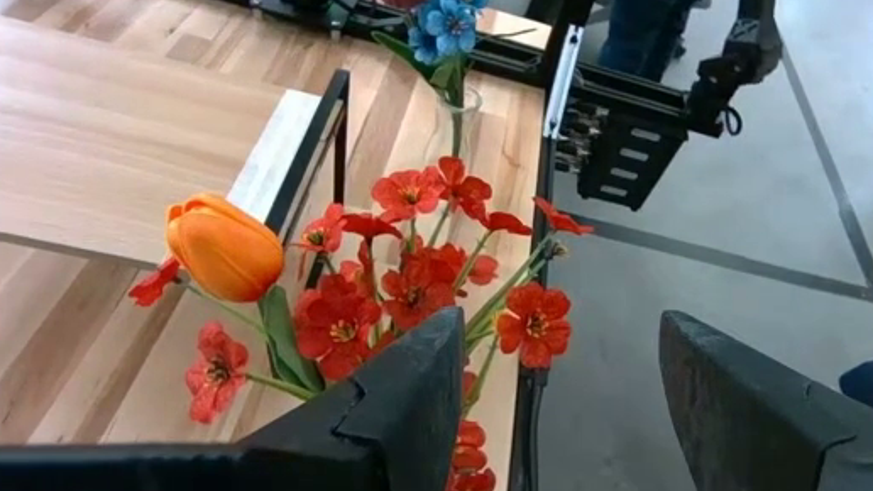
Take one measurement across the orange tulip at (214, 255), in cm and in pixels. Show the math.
Physical size ≈ 3.1 cm
Edges: (196, 283), (244, 211)
Size in pixels = sqrt((244 - 196)^2 + (283 - 211)^2) = 87 px
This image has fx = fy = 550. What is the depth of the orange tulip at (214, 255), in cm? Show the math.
Distance from the camera = focal length * physical size / size in pixels = 550 * 3.1 / 87 = 19.6 cm
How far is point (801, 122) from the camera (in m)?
2.556
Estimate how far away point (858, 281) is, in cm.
198.7
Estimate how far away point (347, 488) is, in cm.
4.9
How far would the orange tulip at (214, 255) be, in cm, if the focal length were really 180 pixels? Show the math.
Distance from the camera = focal length * physical size / size in pixels = 180 * 3.1 / 87 = 6.4 cm
